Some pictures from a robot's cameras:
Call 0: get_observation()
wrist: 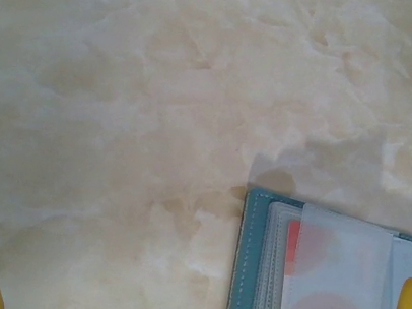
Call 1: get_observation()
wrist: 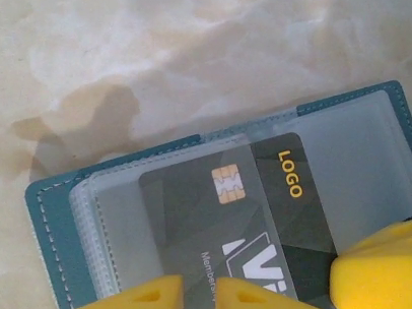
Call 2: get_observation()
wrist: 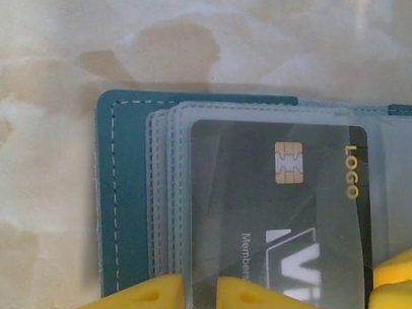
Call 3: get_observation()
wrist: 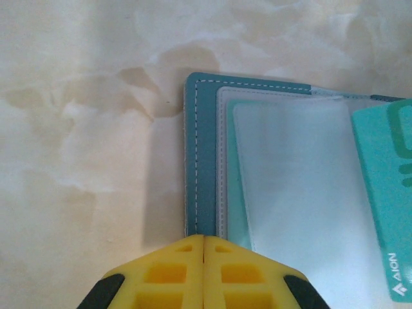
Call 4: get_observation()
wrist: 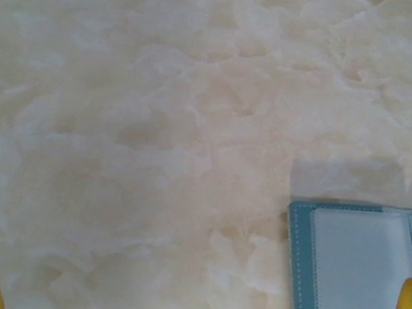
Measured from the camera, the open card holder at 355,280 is 213 mm away.
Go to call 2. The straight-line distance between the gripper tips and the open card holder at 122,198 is 29 mm.
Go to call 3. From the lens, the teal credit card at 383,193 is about 108 mm away.
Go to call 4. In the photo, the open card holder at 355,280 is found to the right of the gripper.
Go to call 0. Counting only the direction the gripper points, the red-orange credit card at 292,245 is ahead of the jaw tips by 86 mm.
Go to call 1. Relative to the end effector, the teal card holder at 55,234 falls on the left.
